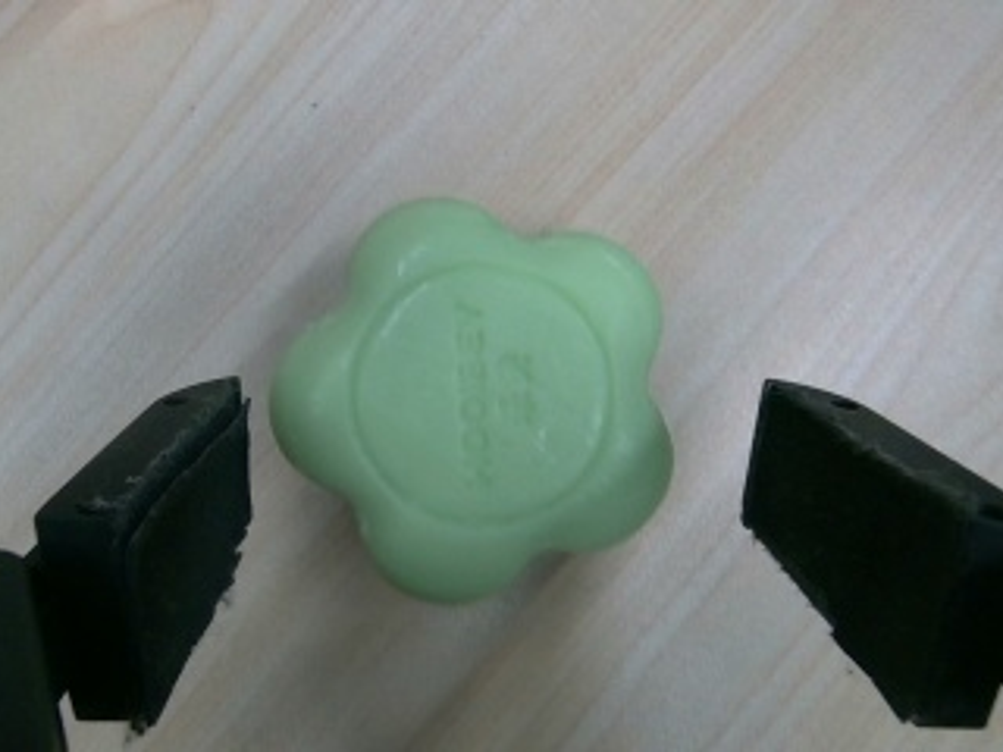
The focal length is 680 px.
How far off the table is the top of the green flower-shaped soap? approximately 0.037 m
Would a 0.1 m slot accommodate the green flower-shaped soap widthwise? yes
